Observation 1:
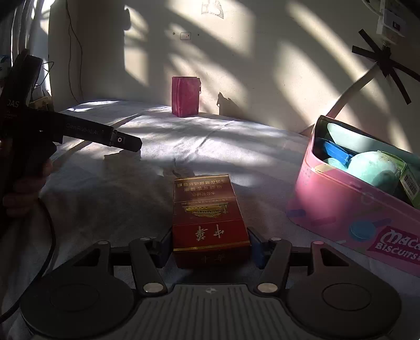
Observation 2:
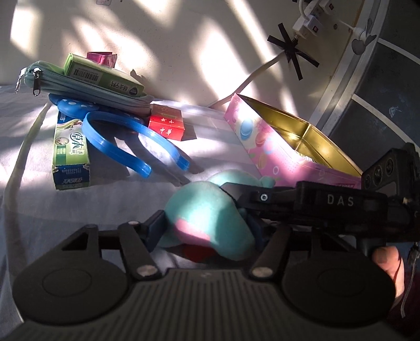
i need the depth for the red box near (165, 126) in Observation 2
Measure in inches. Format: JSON {"estimate_in": 11.4}
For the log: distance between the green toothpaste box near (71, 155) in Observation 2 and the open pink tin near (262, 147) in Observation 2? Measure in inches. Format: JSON {"estimate_in": 11.1}
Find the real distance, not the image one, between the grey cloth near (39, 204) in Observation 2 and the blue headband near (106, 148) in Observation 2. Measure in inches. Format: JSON {"estimate_in": 3.5}
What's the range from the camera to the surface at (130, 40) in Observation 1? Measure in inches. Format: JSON {"estimate_in": 18.1}
